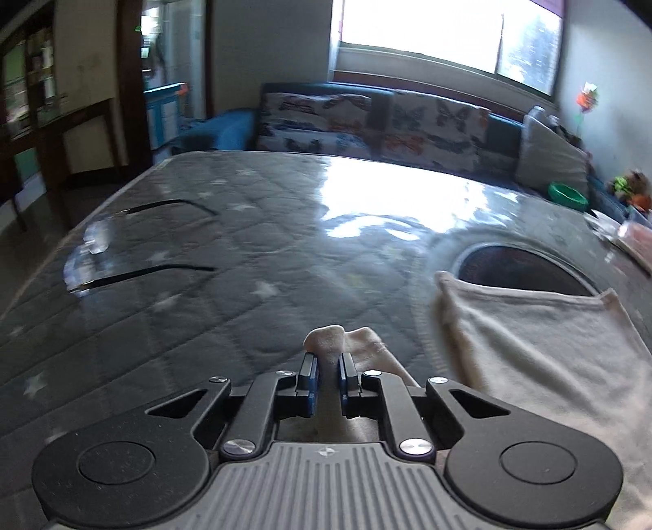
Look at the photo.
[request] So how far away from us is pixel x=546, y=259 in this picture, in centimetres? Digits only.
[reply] 31.8
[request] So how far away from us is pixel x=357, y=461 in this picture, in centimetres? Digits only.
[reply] 5.6
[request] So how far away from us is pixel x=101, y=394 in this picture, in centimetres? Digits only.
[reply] 15.5
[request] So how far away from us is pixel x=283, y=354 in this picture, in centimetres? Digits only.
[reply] 19.9
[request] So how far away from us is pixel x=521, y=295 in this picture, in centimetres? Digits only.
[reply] 25.5
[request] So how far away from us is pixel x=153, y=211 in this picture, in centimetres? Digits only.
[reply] 33.7
